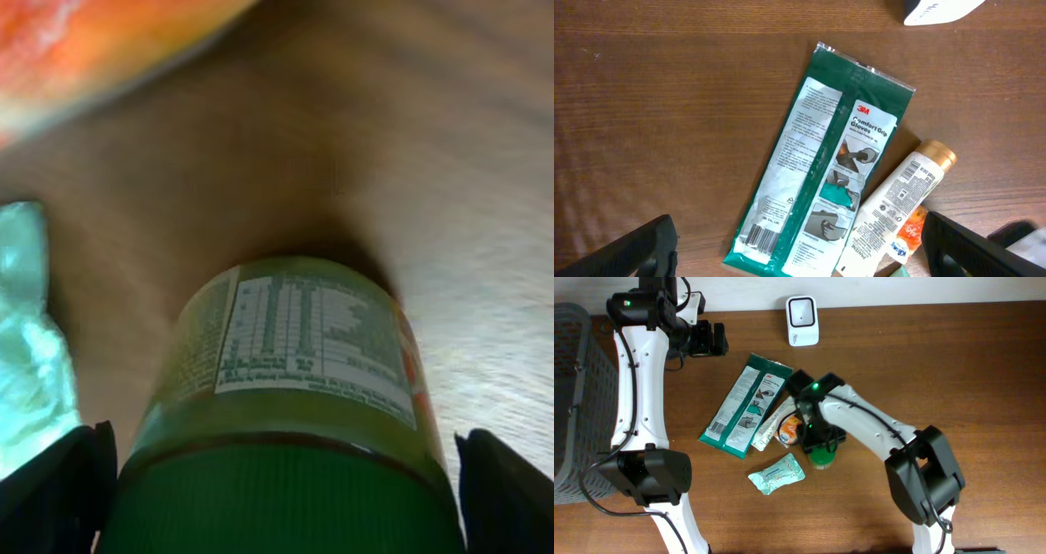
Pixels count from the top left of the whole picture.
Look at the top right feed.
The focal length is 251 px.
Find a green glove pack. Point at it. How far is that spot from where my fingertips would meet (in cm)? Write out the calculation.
Where the fingertips would meet: pixel (798, 227), depth ≈ 9.5 cm
Green glove pack: pixel (823, 154), depth ≈ 31.6 cm
Ahead = object depth − fingertip depth = 31.6 − 9.5 = 22.1 cm
Right of the fingertips ≈ 2.9 cm
Down from the fingertips ≈ -1.4 cm
Straight-line distance = √(ahead² + right² + down²) = √(22.1² + 2.9² + (-1.4)²) = 22.3 cm
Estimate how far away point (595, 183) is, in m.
0.29
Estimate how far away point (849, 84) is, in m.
0.32
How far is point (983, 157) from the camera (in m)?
0.38
